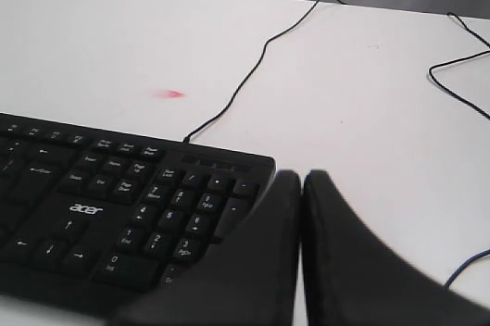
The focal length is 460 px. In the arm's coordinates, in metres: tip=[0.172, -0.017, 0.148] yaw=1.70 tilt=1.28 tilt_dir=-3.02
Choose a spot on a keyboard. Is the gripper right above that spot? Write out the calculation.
Keyboard: at (109, 212)
Where the gripper would land: below the picture
Gap right in the picture ≈ -0.112 m
Gap up in the picture ≈ 0.114 m
Picture right, in the arm's axes = (cos(yaw), sin(yaw)) = (cos(1.70), sin(1.70)) = (-0.129, 0.992)
Picture up, in the arm's axes = (-sin(yaw), cos(yaw)) = (-0.992, -0.129)
Move = gap right × picture right + gap up × picture up = -0.112 × (-0.129, 0.992) + 0.114 × (-0.992, -0.129) = (-0.099, -0.126) m
Goal = tip + move = (0.172, -0.017) + (-0.099, -0.126) = (0.073, -0.143) m
Distance to move = √((-0.099)² + (-0.126)²) = 0.160 m
Lined up (within 0.02 m)? 0.160 ≥ 0.02, so no
